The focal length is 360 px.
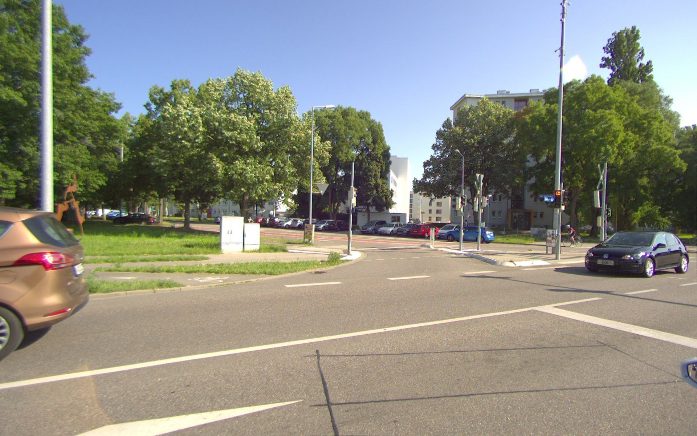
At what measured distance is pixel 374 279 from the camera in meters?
9.09

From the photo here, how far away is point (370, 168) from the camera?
65178 mm

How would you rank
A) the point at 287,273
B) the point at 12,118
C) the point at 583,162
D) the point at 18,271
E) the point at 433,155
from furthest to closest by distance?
1. the point at 433,155
2. the point at 583,162
3. the point at 12,118
4. the point at 287,273
5. the point at 18,271

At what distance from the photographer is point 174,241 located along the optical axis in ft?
55.9

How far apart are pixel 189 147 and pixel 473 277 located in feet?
71.0

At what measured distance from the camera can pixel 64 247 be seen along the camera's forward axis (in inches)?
151

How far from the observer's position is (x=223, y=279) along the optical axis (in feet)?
28.8

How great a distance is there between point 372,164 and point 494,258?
50297 millimetres

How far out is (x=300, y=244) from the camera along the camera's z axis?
20.1 meters

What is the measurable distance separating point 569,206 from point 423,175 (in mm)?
18649

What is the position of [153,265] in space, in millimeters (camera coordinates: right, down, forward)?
(-2584, 568, 4665)

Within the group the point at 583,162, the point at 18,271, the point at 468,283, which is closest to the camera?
the point at 18,271

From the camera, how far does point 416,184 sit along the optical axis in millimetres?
52324

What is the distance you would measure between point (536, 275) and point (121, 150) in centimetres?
5207

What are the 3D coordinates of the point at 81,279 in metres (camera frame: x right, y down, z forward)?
(-2.91, 0.61, 3.86)

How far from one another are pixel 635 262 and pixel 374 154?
5780 centimetres

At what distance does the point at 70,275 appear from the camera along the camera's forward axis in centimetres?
383

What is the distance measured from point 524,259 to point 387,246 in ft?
27.4

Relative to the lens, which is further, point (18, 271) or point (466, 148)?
point (466, 148)

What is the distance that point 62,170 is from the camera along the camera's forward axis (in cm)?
2933

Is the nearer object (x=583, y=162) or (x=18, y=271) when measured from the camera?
(x=18, y=271)

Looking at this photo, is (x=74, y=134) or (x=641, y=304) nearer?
(x=641, y=304)

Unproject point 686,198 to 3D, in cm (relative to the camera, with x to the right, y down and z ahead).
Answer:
(3350, -215, 3570)
